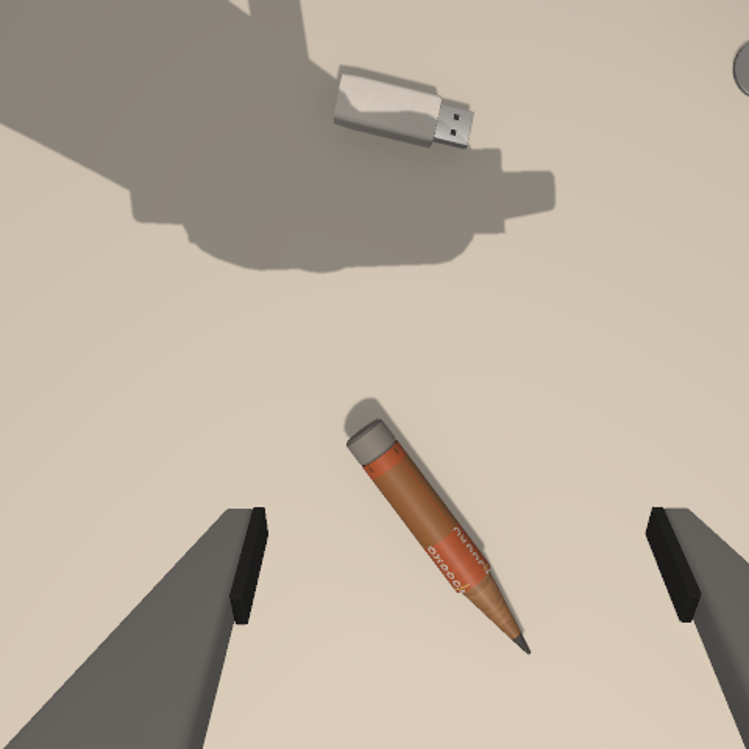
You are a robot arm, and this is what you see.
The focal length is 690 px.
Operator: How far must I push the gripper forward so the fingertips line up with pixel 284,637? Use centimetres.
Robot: 6.1 cm more.
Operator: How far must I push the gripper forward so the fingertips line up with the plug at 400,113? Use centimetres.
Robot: 14.9 cm more.
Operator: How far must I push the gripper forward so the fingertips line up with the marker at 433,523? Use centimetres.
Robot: 7.4 cm more.
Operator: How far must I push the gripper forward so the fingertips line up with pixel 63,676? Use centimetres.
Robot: 5.1 cm more.
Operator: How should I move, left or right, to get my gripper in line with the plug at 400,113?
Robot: Should be left.
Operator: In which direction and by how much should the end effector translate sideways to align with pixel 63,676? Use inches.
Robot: I'd say 5.0 in to the left.
